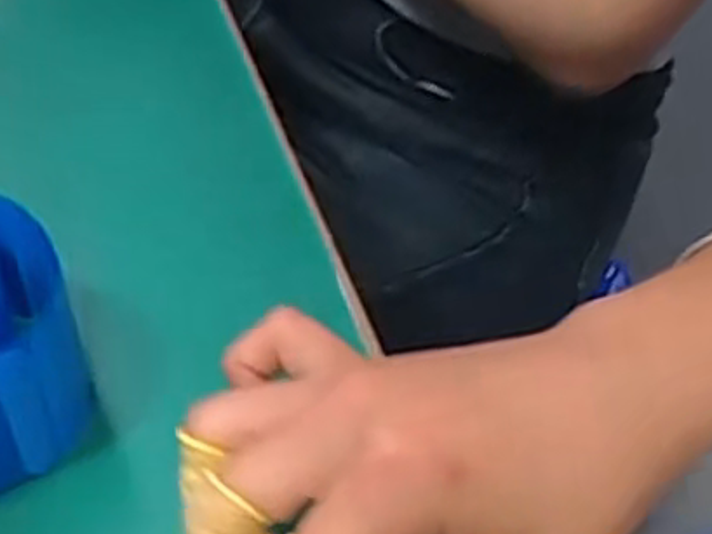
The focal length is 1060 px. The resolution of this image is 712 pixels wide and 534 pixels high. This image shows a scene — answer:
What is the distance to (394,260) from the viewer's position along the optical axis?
64.7cm

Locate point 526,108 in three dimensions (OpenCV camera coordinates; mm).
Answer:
(103, -95, 649)

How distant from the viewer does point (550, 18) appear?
19.41 inches

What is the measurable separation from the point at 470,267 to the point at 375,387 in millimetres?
430

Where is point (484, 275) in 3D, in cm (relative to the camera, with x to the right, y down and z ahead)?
(8.1, 0.6, 67.1)

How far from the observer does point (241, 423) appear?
10.09 inches

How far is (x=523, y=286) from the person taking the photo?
2.246 ft

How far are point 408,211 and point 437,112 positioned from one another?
0.063 m

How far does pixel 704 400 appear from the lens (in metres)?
0.256

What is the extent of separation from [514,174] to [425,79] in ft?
0.260

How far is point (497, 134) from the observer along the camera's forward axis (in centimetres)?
64.8

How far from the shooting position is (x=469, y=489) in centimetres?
22.3

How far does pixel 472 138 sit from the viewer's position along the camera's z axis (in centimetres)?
64.6

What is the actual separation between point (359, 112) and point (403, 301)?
120mm

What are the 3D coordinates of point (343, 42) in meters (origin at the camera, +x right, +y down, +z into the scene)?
(-0.007, -0.137, 0.660)

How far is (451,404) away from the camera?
234mm
